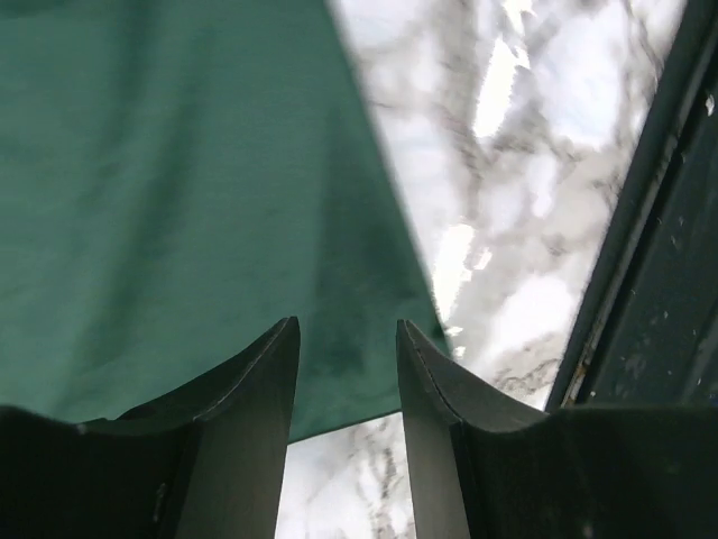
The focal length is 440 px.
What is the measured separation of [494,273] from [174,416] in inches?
6.31

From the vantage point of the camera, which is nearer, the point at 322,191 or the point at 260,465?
the point at 260,465

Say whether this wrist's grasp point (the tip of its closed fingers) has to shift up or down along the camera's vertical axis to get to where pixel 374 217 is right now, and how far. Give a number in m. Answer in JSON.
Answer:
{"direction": "up", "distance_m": 0.044}

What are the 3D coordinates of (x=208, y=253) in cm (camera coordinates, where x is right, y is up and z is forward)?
(-6.9, 1.0, 19.6)

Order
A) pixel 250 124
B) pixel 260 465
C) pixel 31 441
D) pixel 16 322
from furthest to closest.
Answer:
pixel 16 322 → pixel 250 124 → pixel 260 465 → pixel 31 441

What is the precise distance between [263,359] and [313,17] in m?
0.141

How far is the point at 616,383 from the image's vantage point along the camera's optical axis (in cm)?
21.5

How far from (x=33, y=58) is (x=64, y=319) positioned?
11.2cm

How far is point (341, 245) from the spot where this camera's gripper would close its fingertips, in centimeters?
5.6

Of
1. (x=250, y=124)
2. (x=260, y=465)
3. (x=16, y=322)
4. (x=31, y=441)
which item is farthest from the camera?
(x=16, y=322)

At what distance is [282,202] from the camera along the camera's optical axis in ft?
0.628

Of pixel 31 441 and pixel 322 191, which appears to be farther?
pixel 322 191

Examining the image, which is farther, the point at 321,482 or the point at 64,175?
the point at 321,482

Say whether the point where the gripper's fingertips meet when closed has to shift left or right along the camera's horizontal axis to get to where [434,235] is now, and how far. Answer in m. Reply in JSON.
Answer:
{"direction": "right", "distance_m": 0.039}

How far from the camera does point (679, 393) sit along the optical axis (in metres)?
0.215

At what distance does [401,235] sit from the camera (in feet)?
0.642

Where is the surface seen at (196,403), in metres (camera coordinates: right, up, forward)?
(-0.030, -0.023, 0.079)

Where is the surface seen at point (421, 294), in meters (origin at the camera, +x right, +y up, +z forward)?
(0.027, -0.009, 0.203)

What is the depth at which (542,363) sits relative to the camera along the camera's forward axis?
0.695 ft

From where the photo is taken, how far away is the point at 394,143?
0.613 ft

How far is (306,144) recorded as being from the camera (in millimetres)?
185

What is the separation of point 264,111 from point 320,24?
0.041 m

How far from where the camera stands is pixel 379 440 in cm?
22.2

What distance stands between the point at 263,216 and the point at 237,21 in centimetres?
7.8

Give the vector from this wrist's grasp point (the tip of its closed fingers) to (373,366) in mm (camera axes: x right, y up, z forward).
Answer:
(12, -25, 62)

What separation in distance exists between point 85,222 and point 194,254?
0.050m

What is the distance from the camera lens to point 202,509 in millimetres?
67
